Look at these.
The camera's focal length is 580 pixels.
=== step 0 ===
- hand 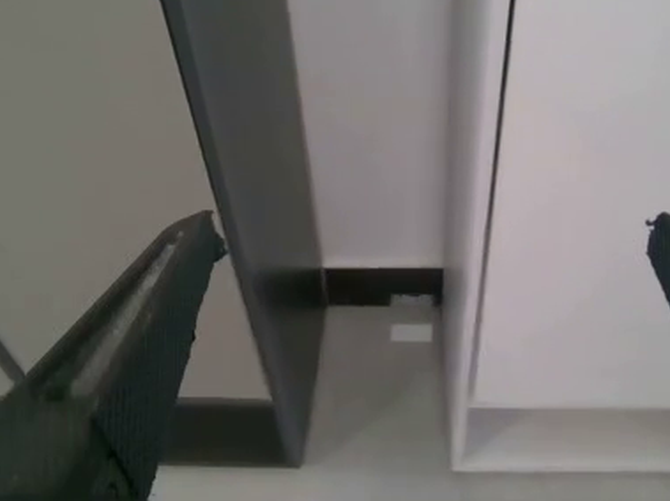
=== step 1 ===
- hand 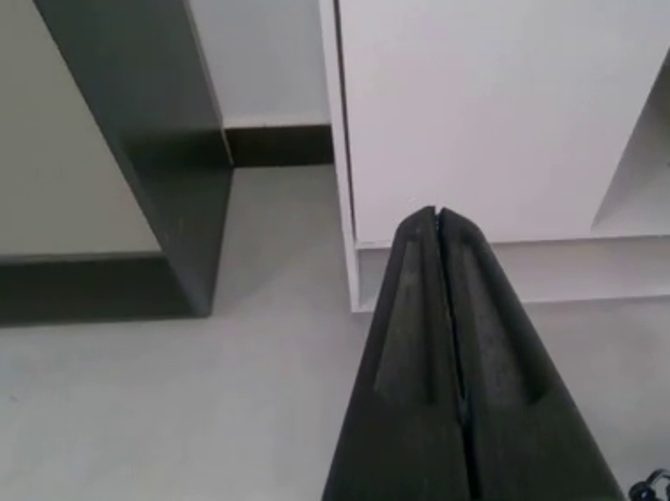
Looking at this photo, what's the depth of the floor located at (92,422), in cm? 59.6
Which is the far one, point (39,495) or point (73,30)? point (39,495)
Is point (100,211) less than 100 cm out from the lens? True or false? True.
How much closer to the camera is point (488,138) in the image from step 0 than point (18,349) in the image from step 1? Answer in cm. 31.8
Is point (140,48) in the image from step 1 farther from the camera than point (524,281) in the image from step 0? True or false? True.
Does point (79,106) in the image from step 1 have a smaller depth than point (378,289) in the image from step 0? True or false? True.
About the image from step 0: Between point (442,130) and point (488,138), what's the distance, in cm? 27.6
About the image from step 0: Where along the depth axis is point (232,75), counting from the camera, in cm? 38.7
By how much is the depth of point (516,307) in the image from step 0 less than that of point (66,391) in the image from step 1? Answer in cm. 20.2
